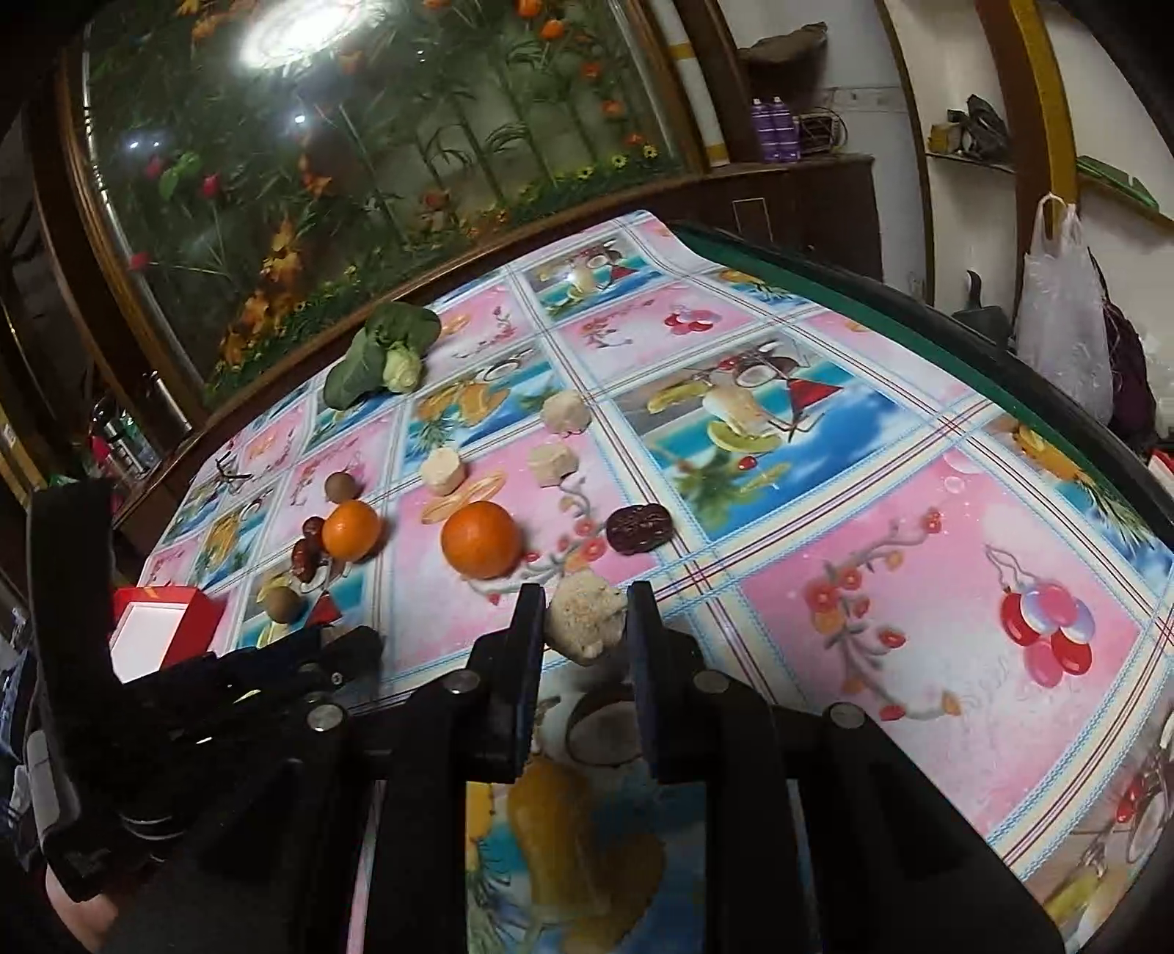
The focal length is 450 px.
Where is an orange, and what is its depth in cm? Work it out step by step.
Location: (478, 538)
Opposite edges: (463, 506), (498, 576)
Size in pixels = √((498 - 463)² + (576 - 506)²) = 78 px
True size ≈ 3.1 cm
Distance from the camera = focal length × true size / size in pixels = 450 × 3.1 / 78 = 17.9 cm
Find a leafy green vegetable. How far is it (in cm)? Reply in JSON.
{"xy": [356, 376], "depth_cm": 38.6}
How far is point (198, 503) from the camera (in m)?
0.431
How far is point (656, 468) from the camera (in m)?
0.202
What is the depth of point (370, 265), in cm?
106.2
